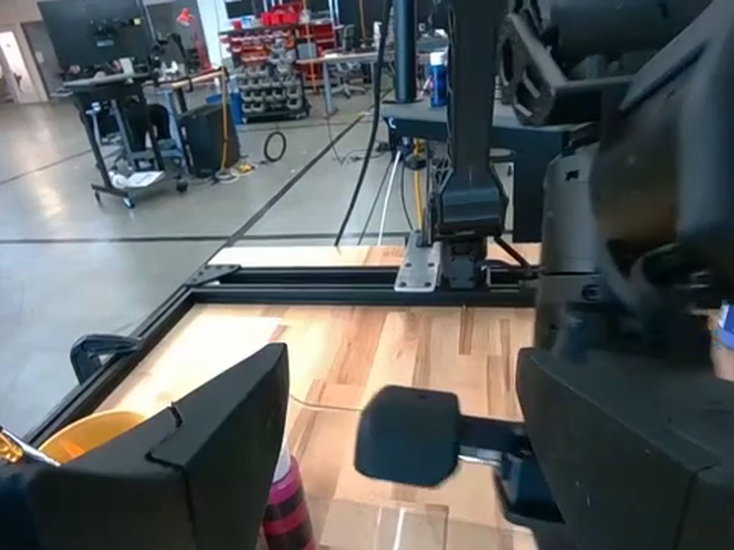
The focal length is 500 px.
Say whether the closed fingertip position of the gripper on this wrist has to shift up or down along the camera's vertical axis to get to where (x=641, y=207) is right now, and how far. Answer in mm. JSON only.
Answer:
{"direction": "up", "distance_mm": 38}

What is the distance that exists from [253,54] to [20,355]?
425.4 centimetres

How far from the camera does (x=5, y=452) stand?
280 millimetres

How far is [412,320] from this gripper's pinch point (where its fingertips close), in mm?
482

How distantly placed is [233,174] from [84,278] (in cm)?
184.4

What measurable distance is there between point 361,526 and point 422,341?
0.232 meters

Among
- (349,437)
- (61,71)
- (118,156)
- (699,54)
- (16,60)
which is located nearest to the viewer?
(699,54)

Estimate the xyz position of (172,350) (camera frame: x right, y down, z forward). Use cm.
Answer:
(-23.1, 9.0, 58.0)

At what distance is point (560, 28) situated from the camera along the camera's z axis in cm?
17.8

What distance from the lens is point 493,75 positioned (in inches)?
17.58

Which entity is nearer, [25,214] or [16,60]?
[25,214]

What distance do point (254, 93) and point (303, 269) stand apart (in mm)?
5411

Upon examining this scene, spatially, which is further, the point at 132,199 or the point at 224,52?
the point at 224,52

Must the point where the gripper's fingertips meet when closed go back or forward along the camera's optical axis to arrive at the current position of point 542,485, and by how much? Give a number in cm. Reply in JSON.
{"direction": "forward", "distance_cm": 6.7}

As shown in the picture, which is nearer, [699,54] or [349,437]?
[699,54]

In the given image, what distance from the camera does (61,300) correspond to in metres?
2.672

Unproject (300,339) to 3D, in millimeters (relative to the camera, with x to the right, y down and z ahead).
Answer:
(-78, 76, 575)

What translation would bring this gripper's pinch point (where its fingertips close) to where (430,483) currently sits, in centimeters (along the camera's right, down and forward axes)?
(1.4, 5.5, 6.8)

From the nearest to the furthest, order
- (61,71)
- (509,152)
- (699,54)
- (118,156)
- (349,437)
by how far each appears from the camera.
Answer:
(699,54) → (349,437) → (509,152) → (61,71) → (118,156)

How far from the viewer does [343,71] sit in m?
6.043

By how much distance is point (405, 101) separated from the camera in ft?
3.584

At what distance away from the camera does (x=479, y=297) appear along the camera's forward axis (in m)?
0.595

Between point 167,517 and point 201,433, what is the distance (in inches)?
0.53

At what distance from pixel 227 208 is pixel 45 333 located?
5.235 ft

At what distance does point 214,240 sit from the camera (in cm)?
316.4

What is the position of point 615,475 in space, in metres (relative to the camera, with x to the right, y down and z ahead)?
(0.037, 0.030, 0.073)

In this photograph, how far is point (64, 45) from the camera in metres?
3.435
